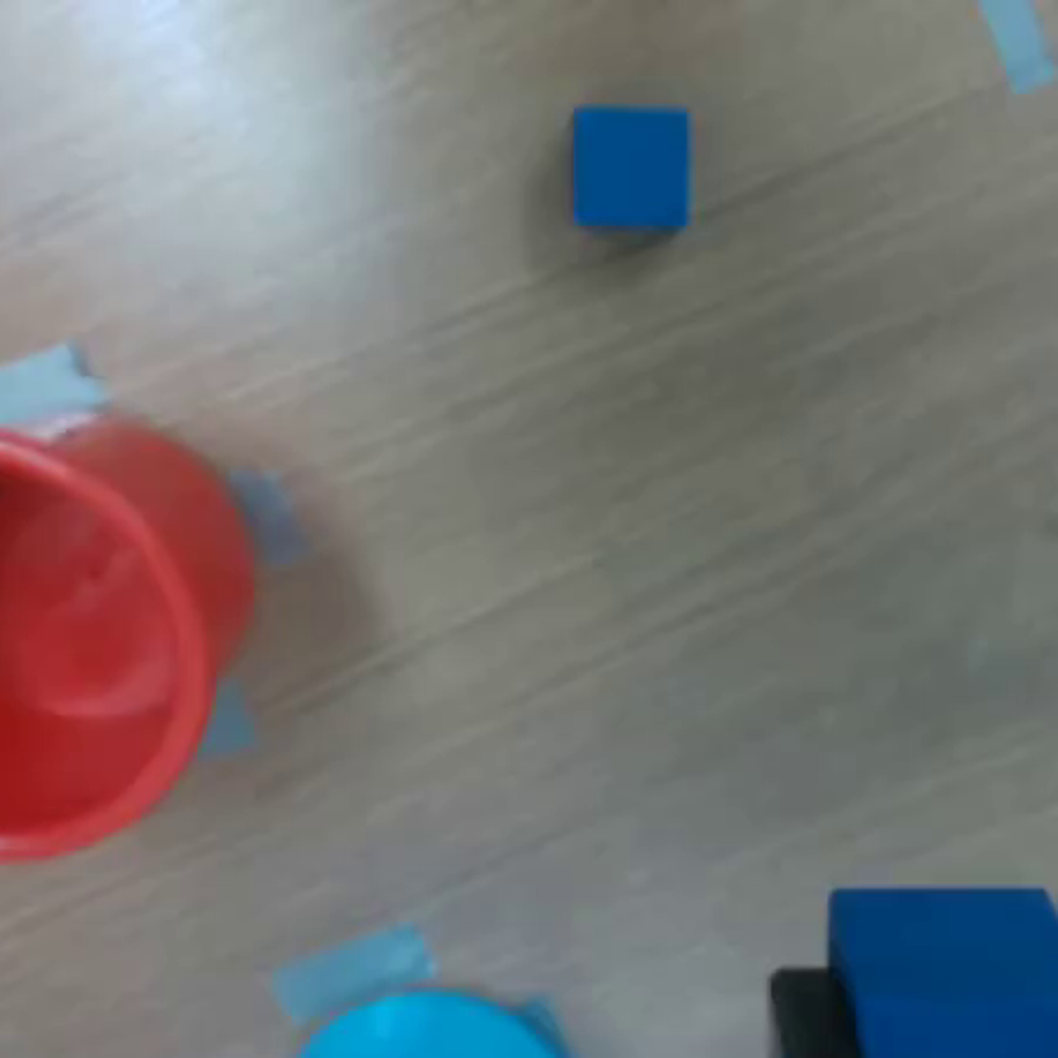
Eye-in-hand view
- check: width of the blue cube at (628, 146) < 6 cm?
- yes
